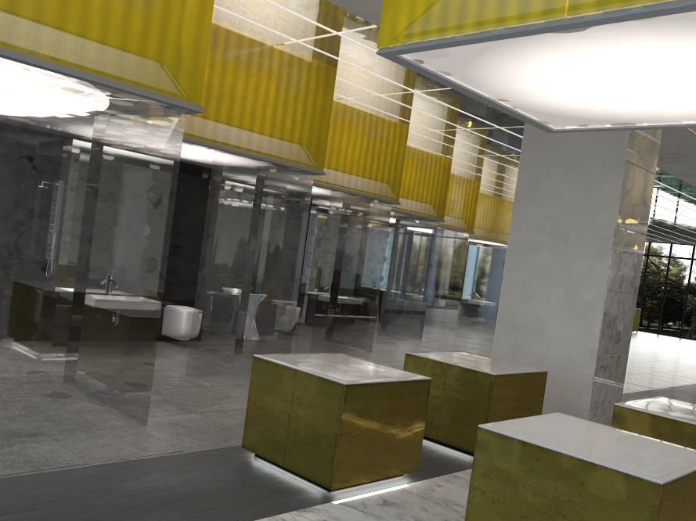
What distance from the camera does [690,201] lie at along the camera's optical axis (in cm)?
2717

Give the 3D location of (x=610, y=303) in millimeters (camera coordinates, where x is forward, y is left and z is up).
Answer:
(11559, -3929, -673)

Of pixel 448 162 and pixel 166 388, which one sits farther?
pixel 448 162

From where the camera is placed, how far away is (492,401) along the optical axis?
29.5ft

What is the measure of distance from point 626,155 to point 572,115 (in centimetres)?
405

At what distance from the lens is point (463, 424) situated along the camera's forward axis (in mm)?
9177

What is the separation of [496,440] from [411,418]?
1979mm

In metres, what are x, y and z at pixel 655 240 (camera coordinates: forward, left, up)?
(47.72, -18.81, 1.27)

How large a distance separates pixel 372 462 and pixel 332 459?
2.05 ft

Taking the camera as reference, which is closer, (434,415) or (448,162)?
(434,415)

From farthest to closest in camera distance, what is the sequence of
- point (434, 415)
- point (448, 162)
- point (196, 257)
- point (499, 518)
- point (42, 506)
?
point (448, 162), point (196, 257), point (434, 415), point (499, 518), point (42, 506)

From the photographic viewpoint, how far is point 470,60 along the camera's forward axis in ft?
19.8

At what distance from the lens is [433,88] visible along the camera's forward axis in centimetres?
1394

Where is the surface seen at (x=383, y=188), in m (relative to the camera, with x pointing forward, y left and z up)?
(17.25, -0.81, 1.80)

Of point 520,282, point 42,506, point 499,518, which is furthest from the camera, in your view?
point 520,282

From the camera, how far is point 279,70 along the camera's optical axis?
11.8 metres

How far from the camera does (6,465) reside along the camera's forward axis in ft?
18.7

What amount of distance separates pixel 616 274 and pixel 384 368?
17.4ft

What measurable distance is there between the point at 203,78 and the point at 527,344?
716cm

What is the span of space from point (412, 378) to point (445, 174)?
51.1 feet

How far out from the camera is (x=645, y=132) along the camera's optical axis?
11.9 meters

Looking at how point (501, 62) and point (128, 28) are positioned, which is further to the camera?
point (128, 28)

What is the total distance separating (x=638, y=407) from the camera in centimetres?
816
